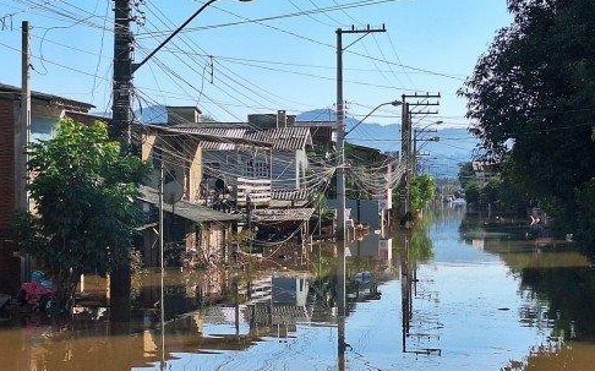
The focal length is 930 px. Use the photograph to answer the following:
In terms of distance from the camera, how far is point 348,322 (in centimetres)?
1904

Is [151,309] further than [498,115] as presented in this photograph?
No

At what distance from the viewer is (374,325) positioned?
61.3ft

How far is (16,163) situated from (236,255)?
15.5 metres

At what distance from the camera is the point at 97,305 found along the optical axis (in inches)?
821

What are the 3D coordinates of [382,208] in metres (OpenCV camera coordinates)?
(5.92, 1.62, 64.46)

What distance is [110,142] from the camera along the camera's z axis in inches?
763

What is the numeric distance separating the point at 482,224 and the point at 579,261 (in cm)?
4336

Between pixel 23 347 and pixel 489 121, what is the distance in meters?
16.3

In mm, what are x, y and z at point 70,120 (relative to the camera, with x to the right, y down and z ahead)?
(-4690, -1333, 19471)

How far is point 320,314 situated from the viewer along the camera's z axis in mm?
20452

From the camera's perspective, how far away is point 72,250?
1861 cm

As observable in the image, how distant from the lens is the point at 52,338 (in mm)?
16242

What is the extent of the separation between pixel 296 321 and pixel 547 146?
9.86 metres

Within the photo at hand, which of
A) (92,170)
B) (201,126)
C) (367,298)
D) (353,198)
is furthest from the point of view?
(353,198)

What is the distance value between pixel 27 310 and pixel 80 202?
8.63 feet

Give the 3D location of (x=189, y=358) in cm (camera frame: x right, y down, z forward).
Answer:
(-172, 273, 1466)

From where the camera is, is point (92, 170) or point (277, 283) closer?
point (92, 170)

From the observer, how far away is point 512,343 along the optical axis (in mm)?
16224

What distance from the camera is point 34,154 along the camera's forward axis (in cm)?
1906

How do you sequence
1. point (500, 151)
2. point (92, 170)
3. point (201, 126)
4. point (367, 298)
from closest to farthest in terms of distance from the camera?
point (92, 170) → point (367, 298) → point (500, 151) → point (201, 126)

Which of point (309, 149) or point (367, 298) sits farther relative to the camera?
point (309, 149)

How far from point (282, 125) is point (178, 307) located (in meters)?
39.4
